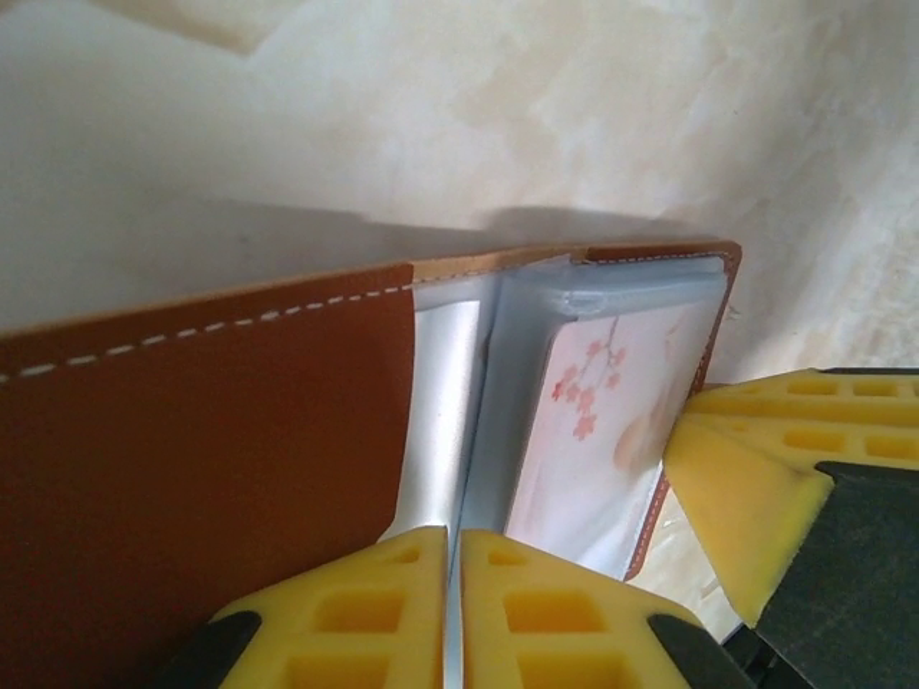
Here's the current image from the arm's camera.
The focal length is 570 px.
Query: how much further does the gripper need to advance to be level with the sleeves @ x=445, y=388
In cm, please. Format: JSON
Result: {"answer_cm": 0.6}
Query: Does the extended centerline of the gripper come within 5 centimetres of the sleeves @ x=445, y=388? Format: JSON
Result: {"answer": true}
